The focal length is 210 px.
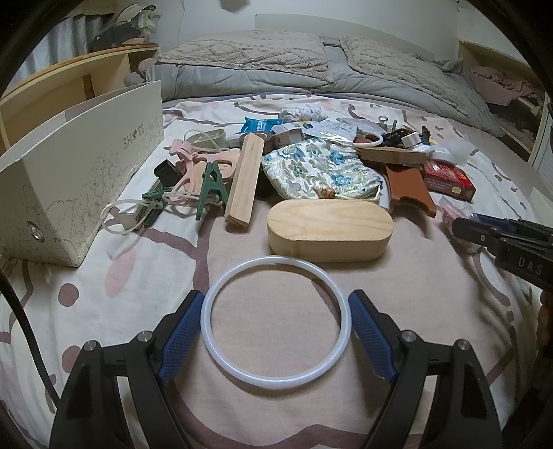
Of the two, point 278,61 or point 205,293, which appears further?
point 278,61

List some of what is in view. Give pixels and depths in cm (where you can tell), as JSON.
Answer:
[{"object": "white shoe box", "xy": [69, 173]}, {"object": "oval wooden box", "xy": [330, 226], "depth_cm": 13.4}, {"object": "white ring", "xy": [275, 323]}, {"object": "floral pouch", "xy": [318, 171], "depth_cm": 19.1}, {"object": "wooden block", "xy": [244, 180], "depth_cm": 16.7}, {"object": "green clip", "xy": [211, 187], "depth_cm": 16.1}]

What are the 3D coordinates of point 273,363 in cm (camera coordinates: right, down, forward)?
(0.0, 6.5, 9.6)

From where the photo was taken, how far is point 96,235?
0.523 feet

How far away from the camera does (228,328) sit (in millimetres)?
109

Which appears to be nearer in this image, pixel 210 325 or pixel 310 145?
pixel 210 325

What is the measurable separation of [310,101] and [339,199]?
1.197ft

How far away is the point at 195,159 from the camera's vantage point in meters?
0.213

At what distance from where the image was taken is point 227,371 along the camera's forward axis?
89 mm

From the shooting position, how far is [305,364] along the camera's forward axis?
95mm

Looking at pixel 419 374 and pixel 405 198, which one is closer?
pixel 419 374

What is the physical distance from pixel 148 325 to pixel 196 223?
9.2cm

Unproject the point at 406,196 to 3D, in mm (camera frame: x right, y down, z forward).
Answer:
(115, -35, 157)

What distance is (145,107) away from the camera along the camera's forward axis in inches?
8.83

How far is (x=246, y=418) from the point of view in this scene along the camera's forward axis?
0.243 feet

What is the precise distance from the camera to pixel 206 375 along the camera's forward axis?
0.292 ft

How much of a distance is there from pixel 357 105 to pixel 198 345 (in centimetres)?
54.0

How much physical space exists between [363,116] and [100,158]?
0.471m
